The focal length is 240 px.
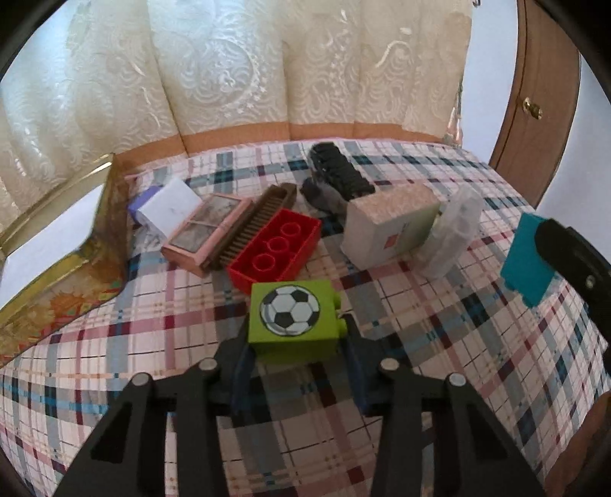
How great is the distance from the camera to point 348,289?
5.84 inches

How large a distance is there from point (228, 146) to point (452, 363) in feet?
1.119

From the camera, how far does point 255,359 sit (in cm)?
10.0

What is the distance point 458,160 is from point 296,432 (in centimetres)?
45.2

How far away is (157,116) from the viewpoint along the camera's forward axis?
0.214 metres

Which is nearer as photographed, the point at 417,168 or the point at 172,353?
the point at 172,353

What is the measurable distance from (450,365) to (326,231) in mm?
134

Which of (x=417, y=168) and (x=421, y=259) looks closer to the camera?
(x=421, y=259)

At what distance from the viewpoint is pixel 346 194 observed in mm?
162

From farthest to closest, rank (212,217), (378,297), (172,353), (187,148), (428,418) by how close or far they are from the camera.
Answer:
1. (187,148)
2. (212,217)
3. (378,297)
4. (172,353)
5. (428,418)

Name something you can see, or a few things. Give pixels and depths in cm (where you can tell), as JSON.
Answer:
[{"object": "red plastic brick", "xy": [275, 249], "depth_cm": 14.9}, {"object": "plaid cloth", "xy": [458, 344], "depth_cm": 12.1}, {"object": "gold decorated tin", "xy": [57, 268]}, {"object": "speckled cardboard box", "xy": [390, 226], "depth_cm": 13.3}, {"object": "cream embossed curtain", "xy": [248, 69], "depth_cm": 20.3}, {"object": "translucent plastic case", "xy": [455, 233], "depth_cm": 11.6}]

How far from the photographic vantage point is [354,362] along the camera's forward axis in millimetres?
83

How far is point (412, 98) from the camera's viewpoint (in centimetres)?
27.1

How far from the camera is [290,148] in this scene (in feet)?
0.899

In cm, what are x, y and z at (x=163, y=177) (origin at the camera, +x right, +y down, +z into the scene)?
(-16.7, -10.3, 23.8)

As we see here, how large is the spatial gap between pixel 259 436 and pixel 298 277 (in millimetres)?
101

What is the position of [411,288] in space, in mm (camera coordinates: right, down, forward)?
(79, 19, 149)

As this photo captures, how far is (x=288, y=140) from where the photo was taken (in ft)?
0.995
